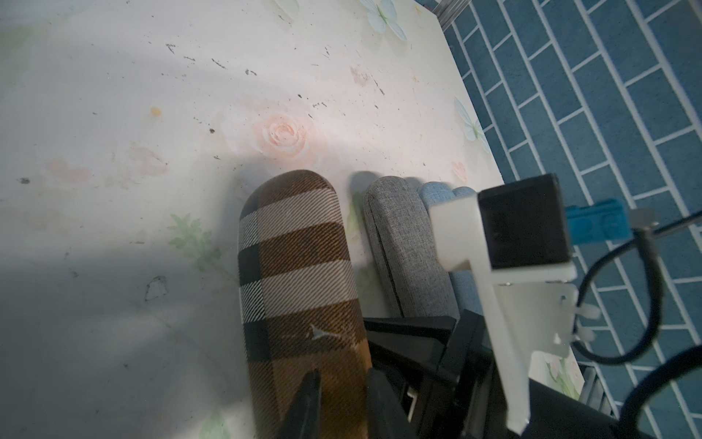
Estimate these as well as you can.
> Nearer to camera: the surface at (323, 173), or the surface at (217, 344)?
surface at (217, 344)
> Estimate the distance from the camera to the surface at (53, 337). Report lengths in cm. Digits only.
10.8
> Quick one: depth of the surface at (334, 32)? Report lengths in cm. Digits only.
28.8
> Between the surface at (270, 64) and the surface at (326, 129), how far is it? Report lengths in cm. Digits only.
7.1
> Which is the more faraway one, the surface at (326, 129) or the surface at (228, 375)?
surface at (326, 129)
